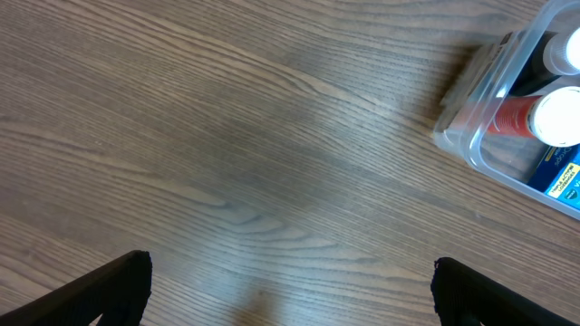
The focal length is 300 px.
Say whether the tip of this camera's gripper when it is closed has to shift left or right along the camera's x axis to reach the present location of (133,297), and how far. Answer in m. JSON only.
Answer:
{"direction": "left", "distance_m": 0.045}

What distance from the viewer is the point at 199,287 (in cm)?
35.4

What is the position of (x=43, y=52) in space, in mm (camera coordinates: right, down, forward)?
(-268, -121, 316)

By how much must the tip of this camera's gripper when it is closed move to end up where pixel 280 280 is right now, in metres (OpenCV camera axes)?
(-0.012, 0.103, 0.251)

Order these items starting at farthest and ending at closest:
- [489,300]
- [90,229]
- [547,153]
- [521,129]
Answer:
[90,229], [547,153], [521,129], [489,300]

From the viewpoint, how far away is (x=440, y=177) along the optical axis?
1.039 feet

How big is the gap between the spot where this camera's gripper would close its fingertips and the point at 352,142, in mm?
236

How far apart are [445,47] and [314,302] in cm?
31.4

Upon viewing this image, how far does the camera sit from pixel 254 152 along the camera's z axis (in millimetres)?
322

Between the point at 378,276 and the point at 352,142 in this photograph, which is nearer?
the point at 352,142

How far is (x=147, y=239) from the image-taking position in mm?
347

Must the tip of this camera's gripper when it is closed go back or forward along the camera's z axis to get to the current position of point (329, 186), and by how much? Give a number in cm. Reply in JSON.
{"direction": "forward", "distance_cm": 22.9}

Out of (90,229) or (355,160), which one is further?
(90,229)

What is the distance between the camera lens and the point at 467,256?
0.330 metres

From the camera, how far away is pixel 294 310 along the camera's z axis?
0.352 meters

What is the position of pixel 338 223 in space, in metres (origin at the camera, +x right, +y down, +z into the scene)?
(0.053, 0.066, 0.331)

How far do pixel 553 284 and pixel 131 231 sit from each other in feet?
1.604

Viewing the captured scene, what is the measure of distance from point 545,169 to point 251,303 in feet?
1.154

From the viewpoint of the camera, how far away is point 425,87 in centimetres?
30.1

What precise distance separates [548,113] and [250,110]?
0.799 feet

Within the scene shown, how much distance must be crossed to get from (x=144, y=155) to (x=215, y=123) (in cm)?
9.0

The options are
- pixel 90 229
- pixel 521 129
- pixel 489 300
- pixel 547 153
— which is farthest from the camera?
pixel 90 229

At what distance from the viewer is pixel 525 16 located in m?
0.286

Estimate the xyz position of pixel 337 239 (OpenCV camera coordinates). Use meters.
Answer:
(0.052, 0.086, 0.334)

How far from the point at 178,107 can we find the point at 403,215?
275mm

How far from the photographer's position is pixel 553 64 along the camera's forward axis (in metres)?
0.198

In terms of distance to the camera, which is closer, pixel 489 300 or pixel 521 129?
pixel 489 300
